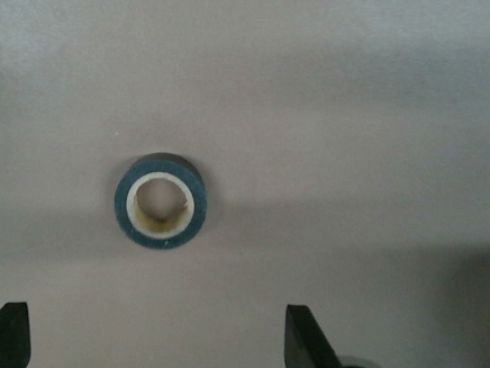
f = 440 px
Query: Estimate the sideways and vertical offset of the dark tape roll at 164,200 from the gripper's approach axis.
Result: Shift 0.1 inches left and 1.3 inches up.
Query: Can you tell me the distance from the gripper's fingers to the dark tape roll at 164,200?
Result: It measures 4.1 inches.
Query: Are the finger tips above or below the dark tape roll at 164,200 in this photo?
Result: In the photo, the finger tips are below the dark tape roll at 164,200.
